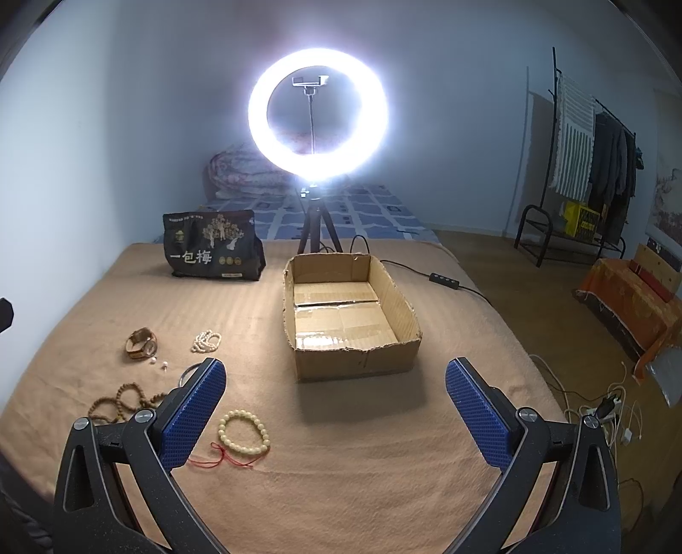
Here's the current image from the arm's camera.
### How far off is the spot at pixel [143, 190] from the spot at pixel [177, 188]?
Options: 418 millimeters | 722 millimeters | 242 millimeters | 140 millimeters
242 millimeters

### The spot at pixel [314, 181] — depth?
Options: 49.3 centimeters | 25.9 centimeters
49.3 centimeters

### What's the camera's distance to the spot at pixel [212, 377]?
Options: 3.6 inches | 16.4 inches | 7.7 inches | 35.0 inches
3.6 inches

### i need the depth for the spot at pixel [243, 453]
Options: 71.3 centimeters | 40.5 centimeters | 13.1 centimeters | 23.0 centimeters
23.0 centimeters

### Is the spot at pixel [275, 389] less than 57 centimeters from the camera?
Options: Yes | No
Yes

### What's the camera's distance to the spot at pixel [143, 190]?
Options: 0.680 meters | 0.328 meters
0.680 meters

